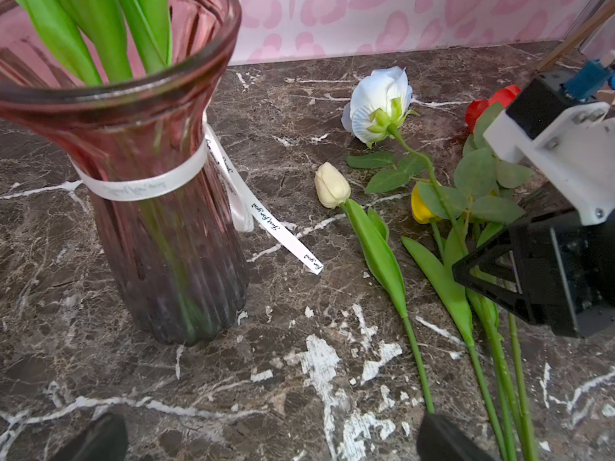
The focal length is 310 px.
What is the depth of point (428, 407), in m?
0.248
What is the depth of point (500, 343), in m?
0.265
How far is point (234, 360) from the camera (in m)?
0.260
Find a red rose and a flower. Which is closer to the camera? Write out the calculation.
Red rose: pixel (478, 105), depth ≈ 39.0 cm
Flower: pixel (377, 107), depth ≈ 34.1 cm
Comparison: 34.1 < 39.0
Closer to the camera: flower
